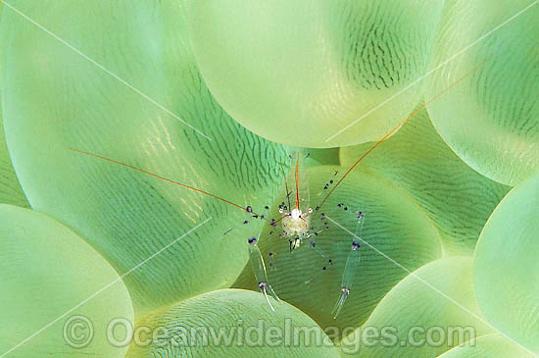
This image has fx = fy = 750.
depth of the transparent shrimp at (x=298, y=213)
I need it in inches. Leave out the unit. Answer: 2.3
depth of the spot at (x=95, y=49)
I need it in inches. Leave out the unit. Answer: 1.9
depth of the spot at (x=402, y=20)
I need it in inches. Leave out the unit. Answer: 1.8
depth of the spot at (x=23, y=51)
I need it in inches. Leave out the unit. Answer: 2.0
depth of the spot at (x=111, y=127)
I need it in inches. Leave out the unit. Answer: 1.9
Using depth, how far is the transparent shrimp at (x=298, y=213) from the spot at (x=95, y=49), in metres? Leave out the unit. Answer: 0.021
